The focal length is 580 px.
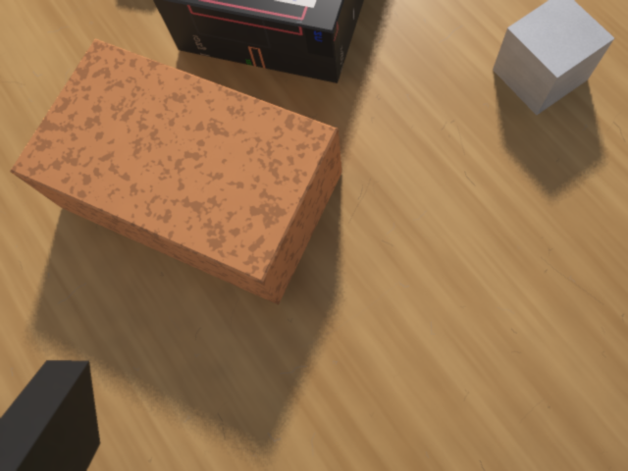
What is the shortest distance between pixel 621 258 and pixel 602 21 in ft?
0.37

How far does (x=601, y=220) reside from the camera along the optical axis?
24.0cm

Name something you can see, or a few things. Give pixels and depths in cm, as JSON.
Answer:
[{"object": "cube", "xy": [550, 52], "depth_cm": 23.2}, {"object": "box", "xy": [185, 167], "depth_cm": 21.7}]

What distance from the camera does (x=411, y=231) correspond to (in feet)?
0.80

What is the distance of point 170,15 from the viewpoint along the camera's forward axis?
0.838 feet

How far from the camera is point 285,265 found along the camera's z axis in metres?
0.22

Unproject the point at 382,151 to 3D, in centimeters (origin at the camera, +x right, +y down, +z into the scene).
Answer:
(3.0, -3.7, 25.7)

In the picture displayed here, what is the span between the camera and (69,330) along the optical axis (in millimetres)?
244

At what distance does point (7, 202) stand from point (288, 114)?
14.1cm

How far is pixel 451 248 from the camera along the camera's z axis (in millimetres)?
241

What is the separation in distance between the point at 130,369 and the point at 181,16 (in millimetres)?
152

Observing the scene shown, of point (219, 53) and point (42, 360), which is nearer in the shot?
point (42, 360)

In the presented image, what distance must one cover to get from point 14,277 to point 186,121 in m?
0.11

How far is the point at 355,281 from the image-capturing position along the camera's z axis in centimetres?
24.0

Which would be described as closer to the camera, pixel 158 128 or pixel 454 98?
pixel 158 128

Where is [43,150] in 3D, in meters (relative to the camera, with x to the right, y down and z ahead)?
(-0.104, -0.033, 0.225)

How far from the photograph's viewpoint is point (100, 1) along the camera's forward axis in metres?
0.30

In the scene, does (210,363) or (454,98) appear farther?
(454,98)
